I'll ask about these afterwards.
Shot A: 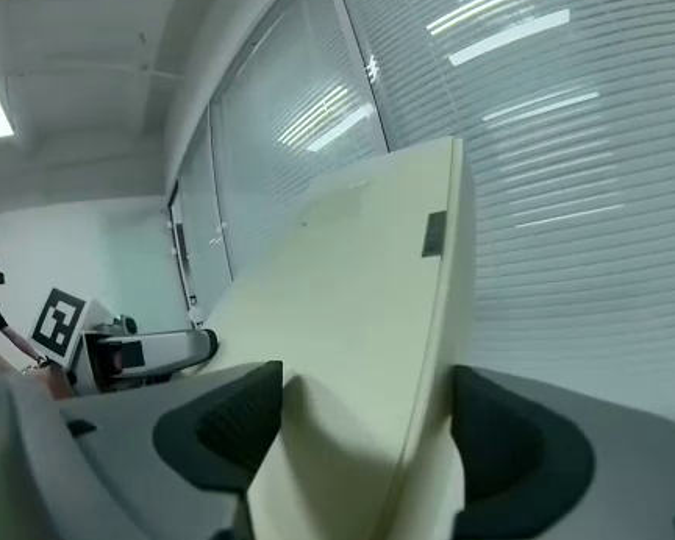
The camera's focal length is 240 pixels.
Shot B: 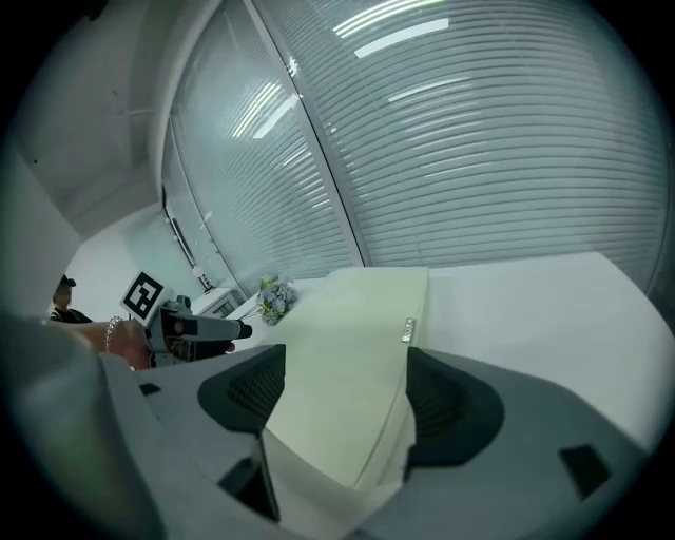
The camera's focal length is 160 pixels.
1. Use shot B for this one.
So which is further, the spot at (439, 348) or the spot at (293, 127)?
The spot at (293, 127)
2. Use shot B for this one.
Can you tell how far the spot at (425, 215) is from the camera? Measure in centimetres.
Approximately 34.4 cm
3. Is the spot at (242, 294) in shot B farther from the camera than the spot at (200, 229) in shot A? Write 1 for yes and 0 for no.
0
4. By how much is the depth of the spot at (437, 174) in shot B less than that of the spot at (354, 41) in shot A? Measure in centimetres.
19.0 cm
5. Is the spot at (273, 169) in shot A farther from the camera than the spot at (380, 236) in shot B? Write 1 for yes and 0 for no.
1
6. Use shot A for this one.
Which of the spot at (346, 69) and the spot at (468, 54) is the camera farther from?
The spot at (346, 69)
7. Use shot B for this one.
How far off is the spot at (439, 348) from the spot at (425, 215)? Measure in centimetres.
Approximately 29.1 cm
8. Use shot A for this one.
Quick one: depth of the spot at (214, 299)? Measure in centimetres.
Approximately 166.3 cm
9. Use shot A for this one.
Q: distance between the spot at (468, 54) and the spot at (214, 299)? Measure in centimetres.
Approximately 189.1 cm
